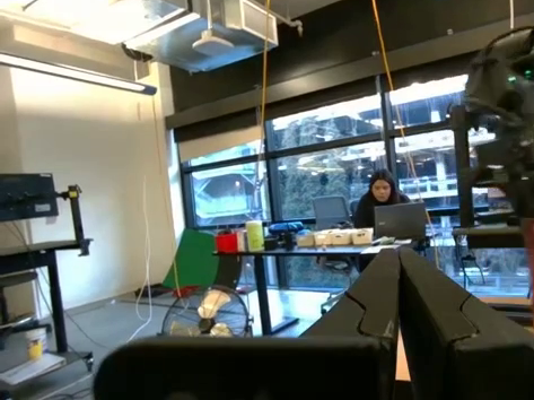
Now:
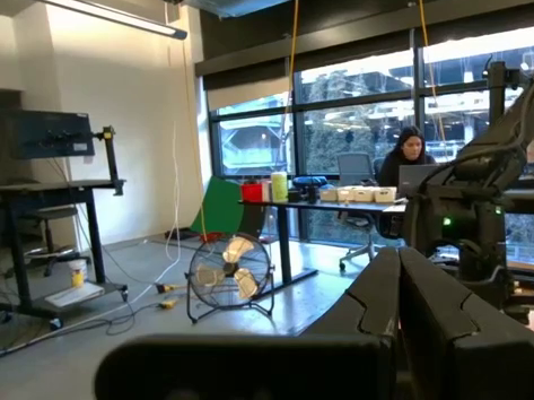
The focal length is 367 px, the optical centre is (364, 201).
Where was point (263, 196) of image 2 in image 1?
[239, 245]
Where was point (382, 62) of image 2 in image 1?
[351, 107]
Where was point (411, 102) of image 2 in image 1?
[382, 143]
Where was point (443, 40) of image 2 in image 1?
[407, 84]
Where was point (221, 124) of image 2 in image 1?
[194, 175]
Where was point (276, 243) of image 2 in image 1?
[254, 293]
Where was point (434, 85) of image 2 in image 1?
[402, 126]
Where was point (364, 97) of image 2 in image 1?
[336, 141]
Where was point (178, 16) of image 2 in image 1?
[148, 73]
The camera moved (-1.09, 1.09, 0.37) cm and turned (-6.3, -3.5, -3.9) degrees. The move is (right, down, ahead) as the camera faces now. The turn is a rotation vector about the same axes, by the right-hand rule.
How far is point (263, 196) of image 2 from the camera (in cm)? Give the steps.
Same point in image 1: (239, 245)
Lens distortion: small
With the camera's turn undone = (239, 245) rotated by (6.3, 3.5, 3.9) degrees = (263, 196)
Disparity in x = 263 − 263 = 0 px, too small to triangulate
Depth by eye ≈ 277.1 cm
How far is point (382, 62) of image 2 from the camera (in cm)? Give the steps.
Same point in image 1: (351, 107)
Lens distortion: small
With the camera's turn undone = (351, 107) rotated by (6.3, 3.5, 3.9) degrees = (381, 63)
Disparity in x = 381 − 382 = -1 px, too small to triangulate
Depth by eye ≈ 366.0 cm
